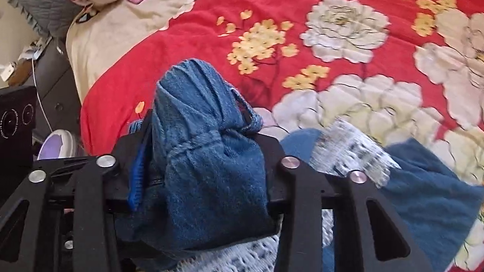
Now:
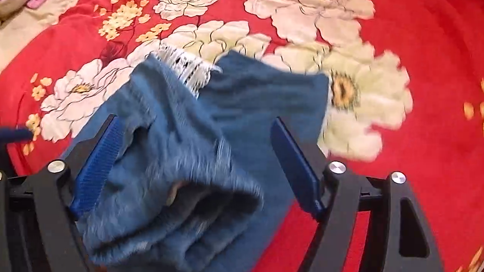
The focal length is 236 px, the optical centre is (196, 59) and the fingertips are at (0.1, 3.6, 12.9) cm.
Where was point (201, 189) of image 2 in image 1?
out of view
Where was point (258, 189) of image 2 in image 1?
out of view
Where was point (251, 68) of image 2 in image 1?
[428, 168]
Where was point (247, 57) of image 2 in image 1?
[423, 146]
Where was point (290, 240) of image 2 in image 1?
out of view
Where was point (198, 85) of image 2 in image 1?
[374, 184]
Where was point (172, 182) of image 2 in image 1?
out of view
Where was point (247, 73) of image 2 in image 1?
[424, 177]
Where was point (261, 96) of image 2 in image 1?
[432, 208]
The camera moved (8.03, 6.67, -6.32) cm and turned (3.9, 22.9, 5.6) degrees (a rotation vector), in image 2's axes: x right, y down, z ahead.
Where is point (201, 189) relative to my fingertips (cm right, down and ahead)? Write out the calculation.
Match in image 1: out of view, so can't triangulate
Depth by eye ≈ 12.2 cm
Right of the camera ≈ 0.3 cm
Down from the camera ≈ 7.6 cm
From the fingertips = (right, down, depth) - fingertips = (0.3, 7.6, 12.2) - (0.1, 3.6, 12.9) = (0.2, 4.0, -0.7) cm
Between the fingers? no
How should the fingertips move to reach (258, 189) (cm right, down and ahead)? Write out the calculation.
Match in image 1: out of view, so can't triangulate
Depth by eye ≈ 12.7 cm
Right of the camera ≈ 3.8 cm
Down from the camera ≈ 8.1 cm
From the fingertips = (right, down, depth) - fingertips = (3.8, 8.1, 12.7) - (0.1, 3.6, 12.9) = (3.7, 4.5, -0.2) cm
Between the fingers? no
